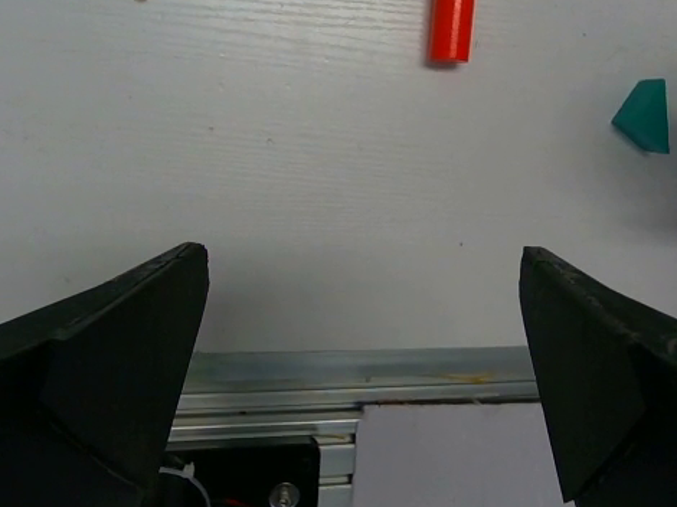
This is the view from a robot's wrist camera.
1. If you ran np.flipud on the photo, which side would the teal triangle appear on, left or right?
right
2. Which side of the gripper, left or right, faces away from the teal triangle in the camera image?
left
